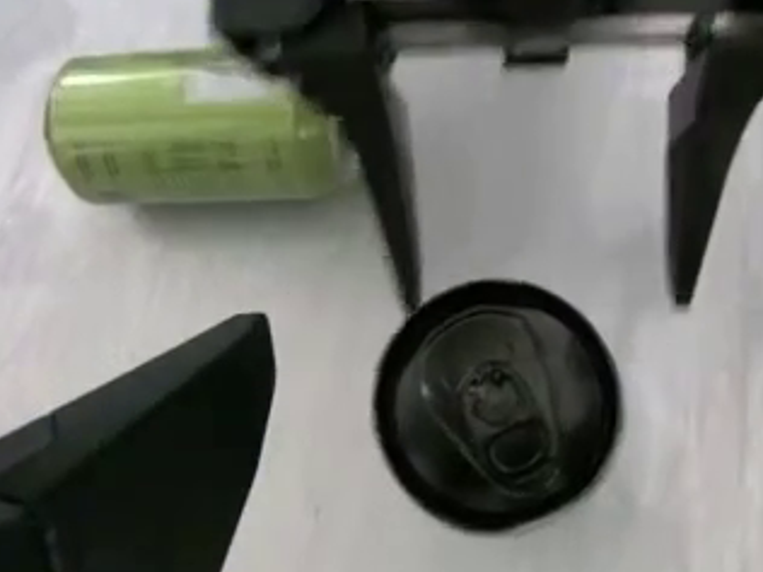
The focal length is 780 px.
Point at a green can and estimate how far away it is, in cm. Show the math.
Pixel: (175, 129)
Edges: (196, 52), (200, 201)
Apparent span = √((200 - 196)² + (201 - 52)²) = 149 px
Real span ≈ 6.1 cm
Depth = focal length · real span / apparent span = 780 · 6.1 / 149 = 31.9 cm
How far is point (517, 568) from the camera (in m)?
0.31
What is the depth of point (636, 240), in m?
0.35
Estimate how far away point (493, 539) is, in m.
0.31
